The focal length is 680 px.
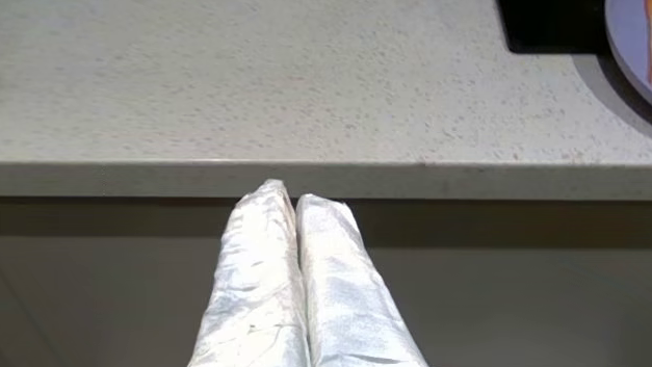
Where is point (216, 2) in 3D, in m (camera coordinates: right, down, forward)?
(-0.087, -0.142, 0.540)

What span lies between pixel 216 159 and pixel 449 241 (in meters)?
0.21

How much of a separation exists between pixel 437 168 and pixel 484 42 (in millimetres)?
125

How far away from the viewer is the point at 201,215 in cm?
50.0

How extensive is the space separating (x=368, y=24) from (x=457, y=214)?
158 millimetres

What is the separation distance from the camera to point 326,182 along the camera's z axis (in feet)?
1.50

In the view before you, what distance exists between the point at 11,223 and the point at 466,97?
1.155 ft

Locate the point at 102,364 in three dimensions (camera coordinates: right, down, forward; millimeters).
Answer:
(-252, 204, 725)

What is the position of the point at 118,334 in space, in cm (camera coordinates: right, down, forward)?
(-21.3, 15.4, 66.4)

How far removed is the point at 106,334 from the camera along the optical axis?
664mm

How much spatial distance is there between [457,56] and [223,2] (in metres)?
0.18

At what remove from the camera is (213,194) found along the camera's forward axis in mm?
466

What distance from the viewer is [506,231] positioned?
0.55 meters

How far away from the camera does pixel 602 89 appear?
50.5 cm

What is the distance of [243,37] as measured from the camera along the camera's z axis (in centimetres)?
51.7

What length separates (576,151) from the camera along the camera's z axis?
47.0 cm

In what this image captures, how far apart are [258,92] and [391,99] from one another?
9.3cm

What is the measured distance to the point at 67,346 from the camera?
27.12 inches
